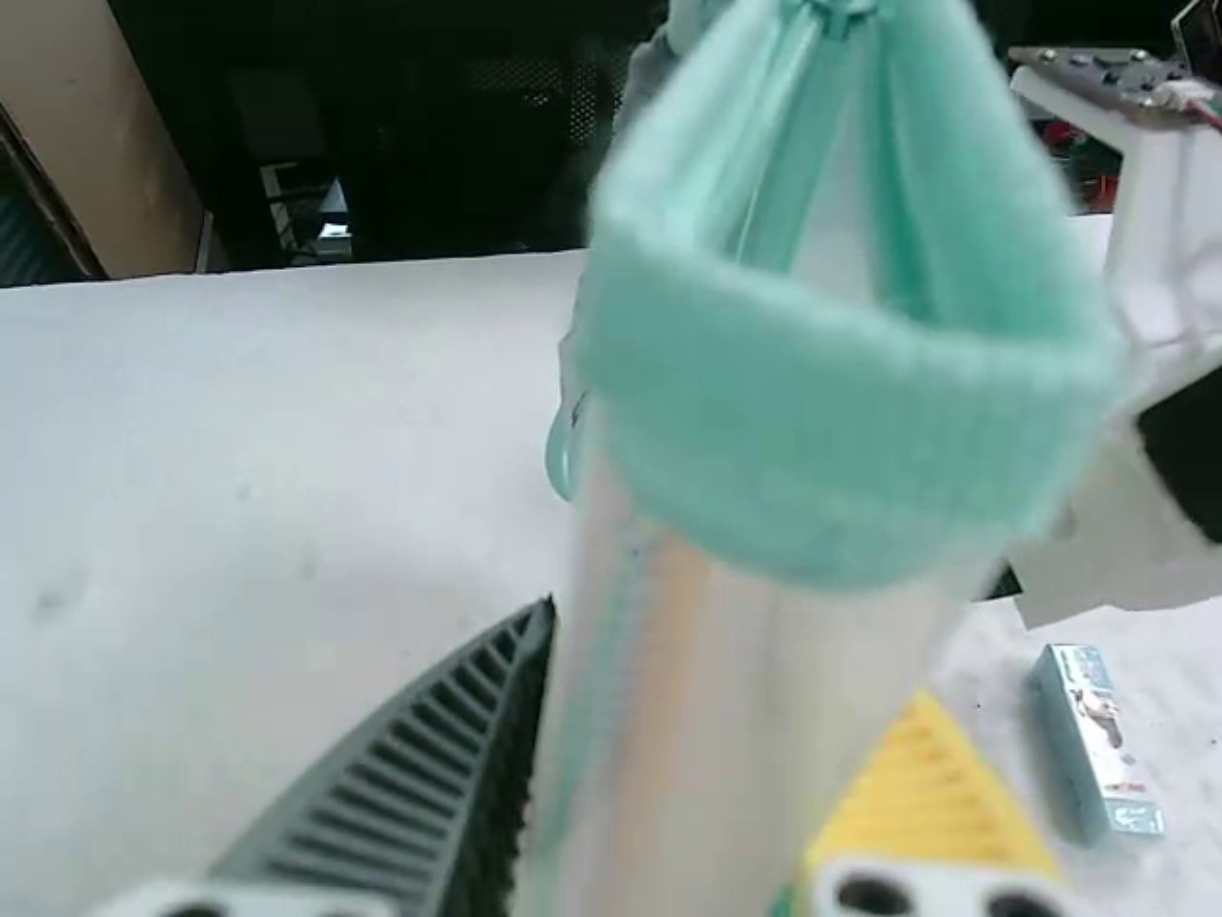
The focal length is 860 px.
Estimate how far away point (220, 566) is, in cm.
29.9
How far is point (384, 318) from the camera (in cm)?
40.9
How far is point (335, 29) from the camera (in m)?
0.505
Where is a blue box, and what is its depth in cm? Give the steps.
Pixel: (1093, 740)
Endpoints: (1049, 644), (1123, 837)
Apparent size = √((1123 − 1049)² + (837 − 644)²) = 207 px
True size ≈ 5.7 cm
Distance = focal length × true size ÷ apparent size = 860 × 5.7 ÷ 207 = 23.7 cm
